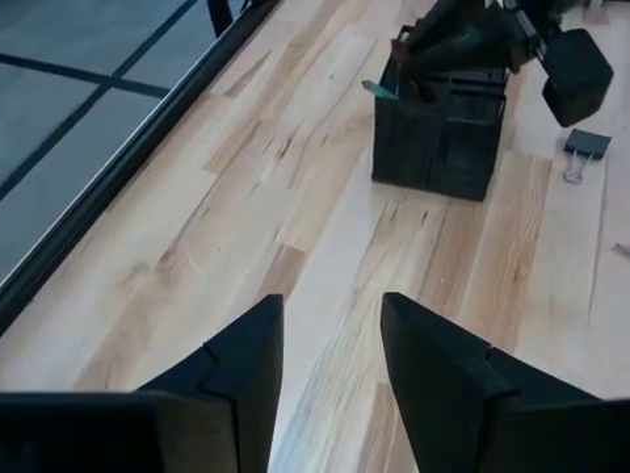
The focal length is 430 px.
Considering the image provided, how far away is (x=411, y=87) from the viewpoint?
0.368 meters

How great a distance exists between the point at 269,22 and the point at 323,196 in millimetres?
341

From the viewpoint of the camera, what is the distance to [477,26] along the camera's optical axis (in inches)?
11.72

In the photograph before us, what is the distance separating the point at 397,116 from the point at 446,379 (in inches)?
12.13

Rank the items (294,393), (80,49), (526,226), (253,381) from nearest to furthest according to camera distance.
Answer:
(253,381), (294,393), (526,226), (80,49)

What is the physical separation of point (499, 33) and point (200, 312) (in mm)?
307

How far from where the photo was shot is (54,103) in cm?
203.7

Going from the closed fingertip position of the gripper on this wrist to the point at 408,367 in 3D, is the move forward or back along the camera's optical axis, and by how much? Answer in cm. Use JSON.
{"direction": "back", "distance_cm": 2.2}

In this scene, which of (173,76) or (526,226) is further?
(173,76)

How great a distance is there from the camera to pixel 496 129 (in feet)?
1.321

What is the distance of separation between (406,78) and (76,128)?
196.6cm

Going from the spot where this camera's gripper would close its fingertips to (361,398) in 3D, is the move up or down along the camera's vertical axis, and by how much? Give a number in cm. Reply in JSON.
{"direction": "down", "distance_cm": 9.7}

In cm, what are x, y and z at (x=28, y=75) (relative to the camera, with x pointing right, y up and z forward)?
(-154.1, 86.3, 220.4)

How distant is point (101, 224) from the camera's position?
0.428 metres

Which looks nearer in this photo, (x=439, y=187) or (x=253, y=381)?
(x=253, y=381)

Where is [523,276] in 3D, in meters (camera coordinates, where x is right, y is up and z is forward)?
(0.168, -0.033, 0.349)

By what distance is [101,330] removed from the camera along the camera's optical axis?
0.359 meters

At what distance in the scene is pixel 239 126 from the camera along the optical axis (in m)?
0.491

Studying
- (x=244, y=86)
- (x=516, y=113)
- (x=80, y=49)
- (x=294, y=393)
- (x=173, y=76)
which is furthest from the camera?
(x=80, y=49)

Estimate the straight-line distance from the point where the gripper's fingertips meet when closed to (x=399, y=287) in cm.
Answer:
25.4

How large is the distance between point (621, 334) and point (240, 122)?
41.3 cm

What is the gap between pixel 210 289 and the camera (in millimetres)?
372

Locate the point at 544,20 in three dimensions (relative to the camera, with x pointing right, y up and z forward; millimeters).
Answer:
(146, 138, 277)

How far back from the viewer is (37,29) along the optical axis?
2.478 meters

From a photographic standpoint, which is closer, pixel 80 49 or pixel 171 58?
pixel 171 58

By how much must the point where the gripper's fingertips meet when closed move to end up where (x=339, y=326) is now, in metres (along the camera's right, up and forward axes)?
(0.014, -0.052, 0.231)

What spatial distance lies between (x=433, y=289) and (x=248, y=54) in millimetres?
411
